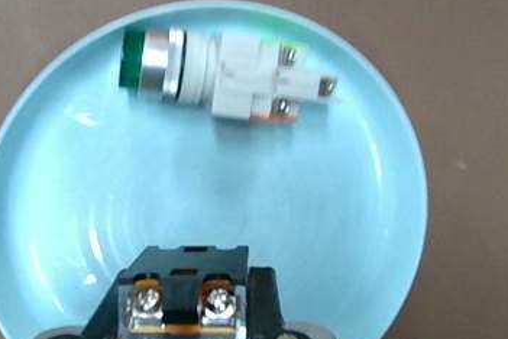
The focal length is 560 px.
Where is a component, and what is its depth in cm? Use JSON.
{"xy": [252, 78], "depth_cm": 20.4}
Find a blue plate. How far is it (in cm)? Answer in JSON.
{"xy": [102, 173], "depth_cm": 23.3}
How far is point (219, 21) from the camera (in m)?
0.219
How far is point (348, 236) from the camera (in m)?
0.254
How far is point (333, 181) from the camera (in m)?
0.249
